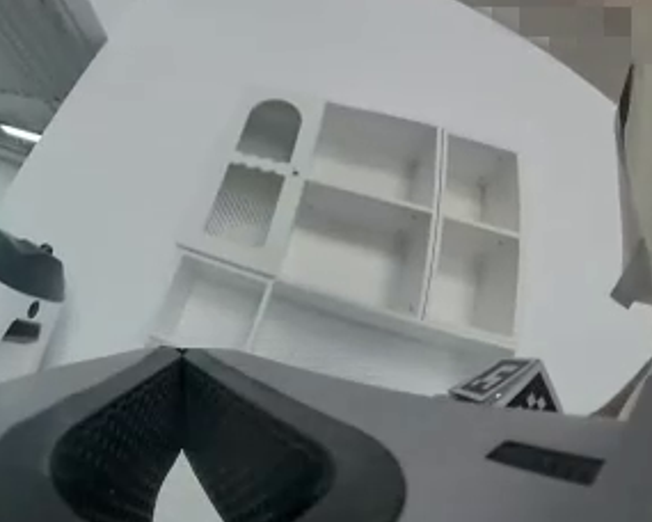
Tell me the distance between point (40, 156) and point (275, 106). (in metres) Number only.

1.198

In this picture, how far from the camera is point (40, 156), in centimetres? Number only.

120.0

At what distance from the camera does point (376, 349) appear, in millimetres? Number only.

1209

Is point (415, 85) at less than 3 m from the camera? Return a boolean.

True

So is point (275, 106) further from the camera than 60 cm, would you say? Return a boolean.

True

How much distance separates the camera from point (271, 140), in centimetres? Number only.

106.8

